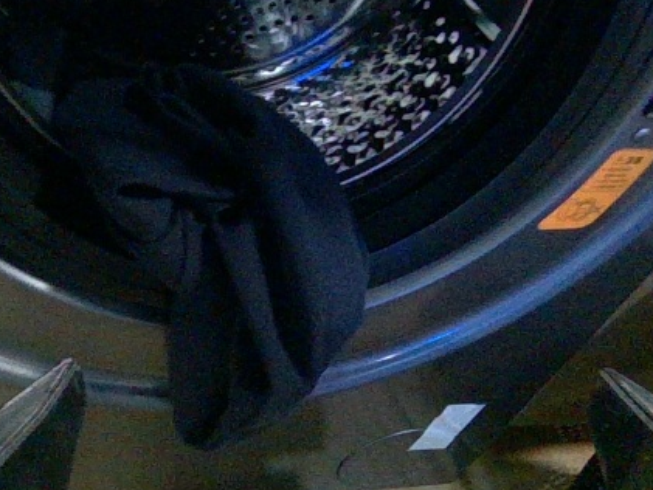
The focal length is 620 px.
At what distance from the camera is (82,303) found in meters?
0.332

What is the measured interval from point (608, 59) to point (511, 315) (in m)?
0.180

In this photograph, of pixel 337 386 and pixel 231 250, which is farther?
pixel 337 386

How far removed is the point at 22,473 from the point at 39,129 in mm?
312

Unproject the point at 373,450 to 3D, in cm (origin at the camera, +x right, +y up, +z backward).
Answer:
(4.2, -18.7, -56.0)

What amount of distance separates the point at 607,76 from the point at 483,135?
8.6 cm

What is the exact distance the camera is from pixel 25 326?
0.331m

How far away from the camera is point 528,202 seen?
37.8 cm

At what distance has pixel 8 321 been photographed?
1.070 feet

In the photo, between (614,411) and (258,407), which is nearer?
(614,411)

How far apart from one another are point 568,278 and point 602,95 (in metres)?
0.134

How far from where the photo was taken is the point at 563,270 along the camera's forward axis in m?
0.419

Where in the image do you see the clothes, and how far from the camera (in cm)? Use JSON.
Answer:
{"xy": [241, 248], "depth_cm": 32.3}

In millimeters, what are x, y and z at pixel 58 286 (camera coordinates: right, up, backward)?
(-145, -22, -322)

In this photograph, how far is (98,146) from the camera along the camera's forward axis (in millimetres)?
335

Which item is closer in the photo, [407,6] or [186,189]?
[186,189]

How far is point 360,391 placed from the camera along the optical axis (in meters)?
0.468

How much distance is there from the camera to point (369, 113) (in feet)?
2.271
